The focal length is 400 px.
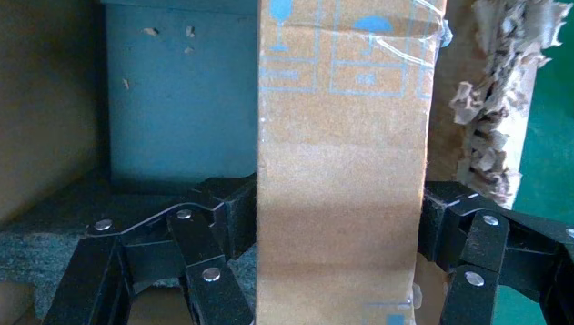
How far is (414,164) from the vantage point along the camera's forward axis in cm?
11.8

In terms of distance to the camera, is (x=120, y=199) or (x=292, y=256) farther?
(x=120, y=199)

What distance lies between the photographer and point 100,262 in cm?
9.3

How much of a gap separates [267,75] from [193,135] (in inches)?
11.08

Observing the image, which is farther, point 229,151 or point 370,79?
point 229,151

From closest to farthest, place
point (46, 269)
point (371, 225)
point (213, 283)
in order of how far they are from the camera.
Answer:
point (213, 283), point (371, 225), point (46, 269)

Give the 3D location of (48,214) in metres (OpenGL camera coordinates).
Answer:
(-0.193, -0.042, -0.331)

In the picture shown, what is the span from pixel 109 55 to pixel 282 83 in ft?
1.01

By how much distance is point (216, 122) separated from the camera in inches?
14.88

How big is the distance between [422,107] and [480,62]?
0.172 feet

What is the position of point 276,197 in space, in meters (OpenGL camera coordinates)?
(-0.003, -0.010, -0.122)

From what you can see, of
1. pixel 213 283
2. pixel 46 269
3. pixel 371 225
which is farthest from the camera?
pixel 46 269

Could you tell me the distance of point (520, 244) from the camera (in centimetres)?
10.5

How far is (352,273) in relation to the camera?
5.03 inches

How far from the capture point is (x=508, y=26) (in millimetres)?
134

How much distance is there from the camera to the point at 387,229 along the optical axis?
4.88 inches

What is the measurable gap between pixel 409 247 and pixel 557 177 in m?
1.20

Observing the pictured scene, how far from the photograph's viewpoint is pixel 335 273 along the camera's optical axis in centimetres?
12.8

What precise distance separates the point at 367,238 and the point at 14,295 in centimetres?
33.1

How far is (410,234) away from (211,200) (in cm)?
6.3

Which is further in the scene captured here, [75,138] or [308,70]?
[75,138]

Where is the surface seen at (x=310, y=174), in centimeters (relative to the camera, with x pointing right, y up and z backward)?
(0.7, -0.3, -12.0)

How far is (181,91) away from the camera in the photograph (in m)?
0.37
